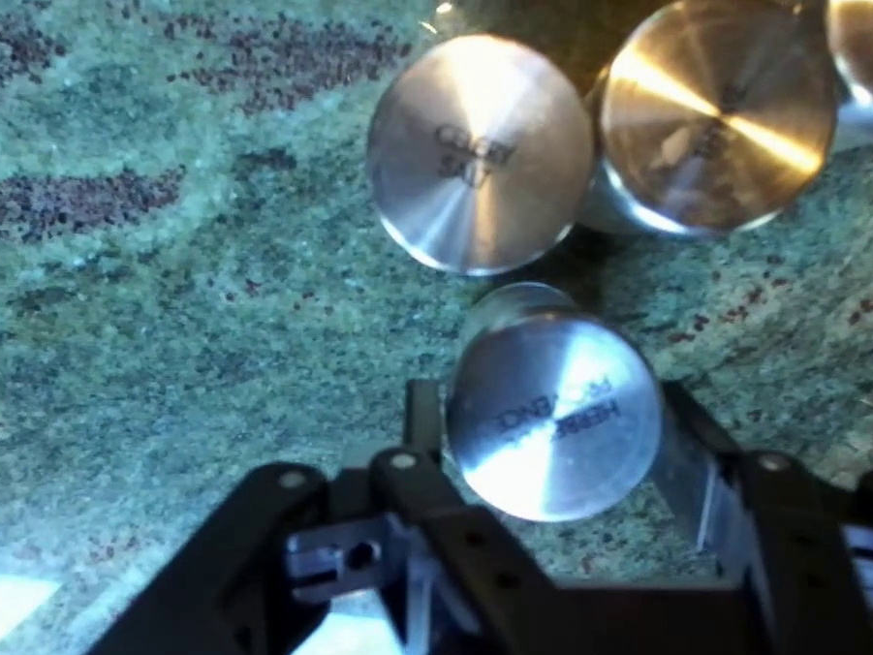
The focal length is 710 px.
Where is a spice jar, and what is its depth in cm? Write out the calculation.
Position in the image: (560, 450)
Opposite edges: (451, 380), (662, 434)
Apparent span = √((662 − 451)² + (434 − 380)²) = 218 px
Actual span ≈ 4.7 cm
Distance from the camera = focal length × actual span / apparent span = 710 × 4.7 / 218 = 15.3 cm
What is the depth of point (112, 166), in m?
0.240
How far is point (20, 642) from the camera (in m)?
0.277
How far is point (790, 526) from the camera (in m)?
0.099
